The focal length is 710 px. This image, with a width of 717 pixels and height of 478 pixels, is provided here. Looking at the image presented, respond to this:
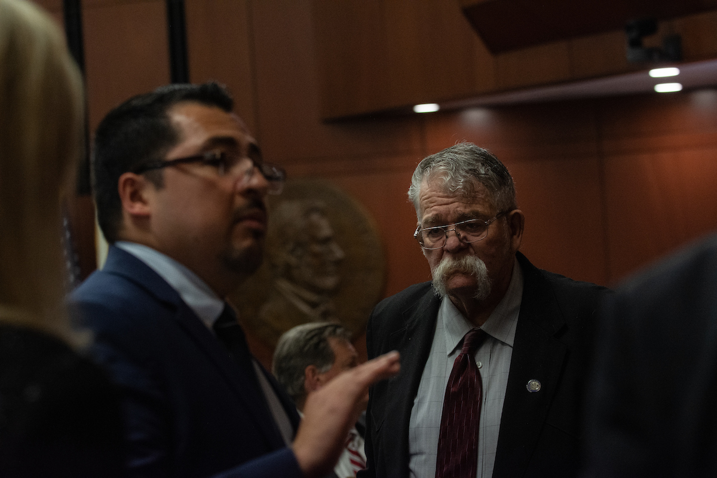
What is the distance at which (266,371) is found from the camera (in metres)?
1.63

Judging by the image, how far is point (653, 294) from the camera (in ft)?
2.37

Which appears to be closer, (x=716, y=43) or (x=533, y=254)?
(x=716, y=43)

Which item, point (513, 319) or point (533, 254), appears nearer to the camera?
point (513, 319)

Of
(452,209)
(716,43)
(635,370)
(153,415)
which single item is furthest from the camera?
(716,43)

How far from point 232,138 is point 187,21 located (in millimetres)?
5087

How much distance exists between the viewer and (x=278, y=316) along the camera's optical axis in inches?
239

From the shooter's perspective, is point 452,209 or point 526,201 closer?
point 452,209

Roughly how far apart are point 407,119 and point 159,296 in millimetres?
4649

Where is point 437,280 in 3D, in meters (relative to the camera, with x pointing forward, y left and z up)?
(2.08, -0.23, -0.12)

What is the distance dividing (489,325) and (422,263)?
59 centimetres

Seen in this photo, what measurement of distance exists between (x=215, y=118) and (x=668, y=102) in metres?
4.71

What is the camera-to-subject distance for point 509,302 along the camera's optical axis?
6.82 feet

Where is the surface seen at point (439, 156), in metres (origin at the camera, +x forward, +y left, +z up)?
(2.14, -0.24, 0.25)

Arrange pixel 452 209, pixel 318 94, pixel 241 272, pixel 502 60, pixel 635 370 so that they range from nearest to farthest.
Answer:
pixel 635 370 → pixel 241 272 → pixel 452 209 → pixel 502 60 → pixel 318 94

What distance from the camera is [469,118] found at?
568 centimetres

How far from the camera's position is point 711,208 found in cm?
536

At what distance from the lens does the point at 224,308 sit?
159 cm

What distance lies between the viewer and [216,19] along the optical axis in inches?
245

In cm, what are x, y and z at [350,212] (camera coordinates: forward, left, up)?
(595, 7, 22)

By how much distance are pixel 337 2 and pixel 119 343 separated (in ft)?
16.7

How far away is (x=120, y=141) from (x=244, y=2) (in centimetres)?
496

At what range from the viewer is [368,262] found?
5.88 metres
